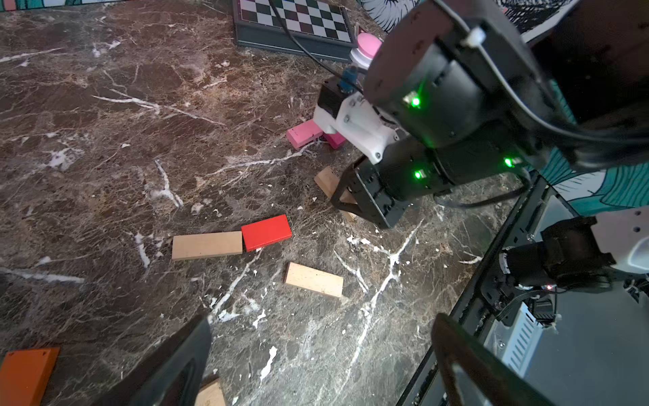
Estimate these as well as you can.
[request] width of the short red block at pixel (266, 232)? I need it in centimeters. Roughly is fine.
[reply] 3 centimeters.
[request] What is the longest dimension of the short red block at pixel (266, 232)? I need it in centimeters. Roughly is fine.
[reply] 6 centimeters.
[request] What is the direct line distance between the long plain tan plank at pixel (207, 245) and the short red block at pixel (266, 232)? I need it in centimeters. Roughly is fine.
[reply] 7 centimeters.
